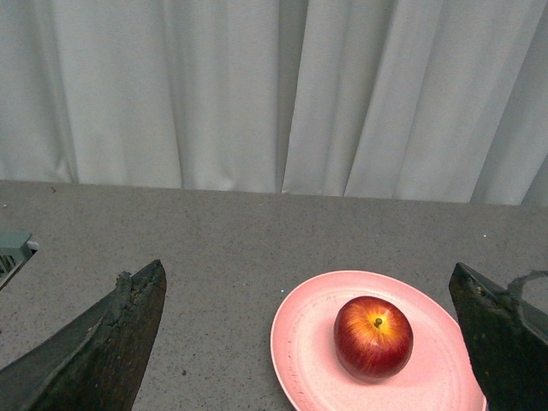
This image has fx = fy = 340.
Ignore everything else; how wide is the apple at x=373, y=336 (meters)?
0.077 m
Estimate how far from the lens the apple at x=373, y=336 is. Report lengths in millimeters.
334 mm
